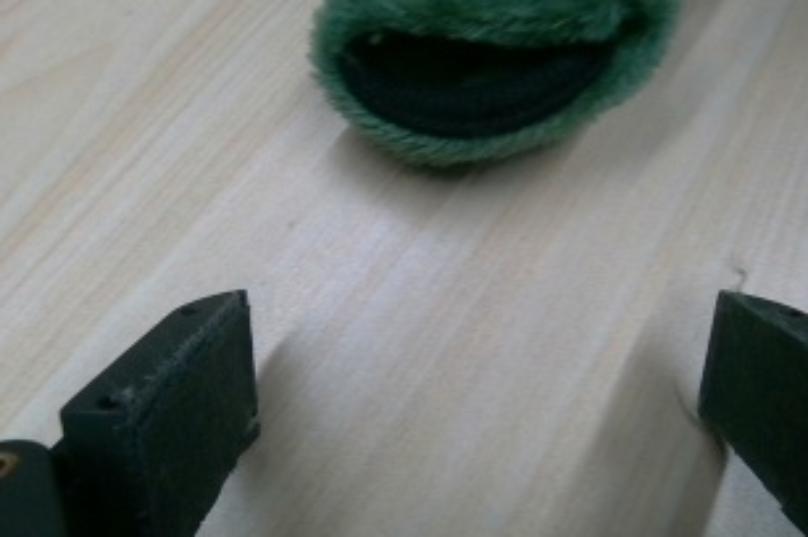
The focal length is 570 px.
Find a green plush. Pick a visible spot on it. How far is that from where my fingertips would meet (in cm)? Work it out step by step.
Where the fingertips would meet: pixel (477, 325), depth ≈ 11.4 cm
Green plush: pixel (472, 61), depth ≈ 10.5 cm
Forward = object depth - fingertip depth = 10.5 - 11.4 = -0.9 cm
Right of the fingertips ≈ -0.2 cm
Down from the fingertips ≈ -4.9 cm
Total distance = sqrt(forward^2 + right^2 + down^2) = sqrt((-0.9)^2 + (-0.2)^2 + (-4.9)^2) = 5.0 cm
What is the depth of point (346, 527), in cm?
9.6
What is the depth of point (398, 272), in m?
0.113
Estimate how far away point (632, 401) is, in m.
0.104
